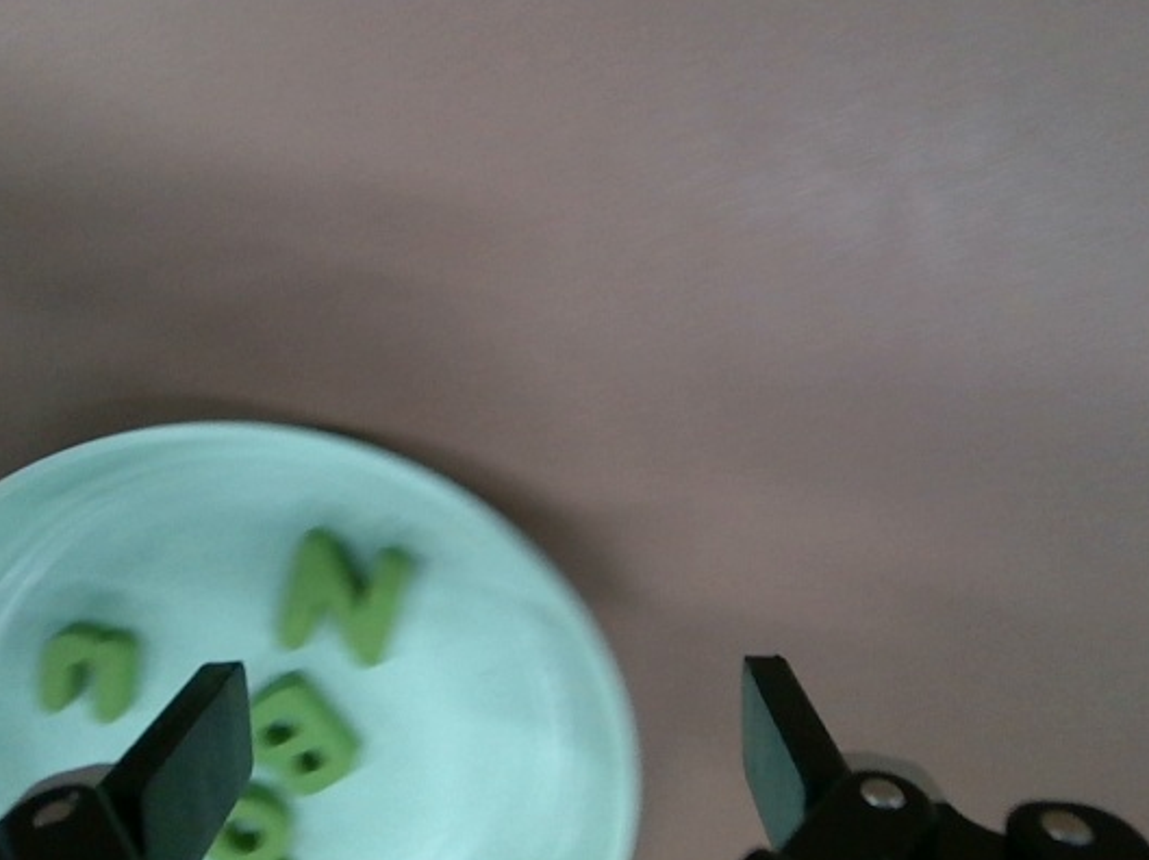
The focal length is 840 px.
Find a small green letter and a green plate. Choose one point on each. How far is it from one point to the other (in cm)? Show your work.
Small green letter: at (302, 741), depth ~ 22.3 cm
Green plate: at (496, 765), depth ~ 23.5 cm
Offset in the image plane ~ 5.2 cm
Depth offset = 23.5 - 22.3 = 1.2 cm
Distance = sqrt(offset in the image plane**2 + depth offset**2) = sqrt(5.2**2 + 1.2**2) = 5.3 cm
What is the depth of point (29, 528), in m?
0.206
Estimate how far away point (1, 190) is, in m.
0.207
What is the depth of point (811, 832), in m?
0.096
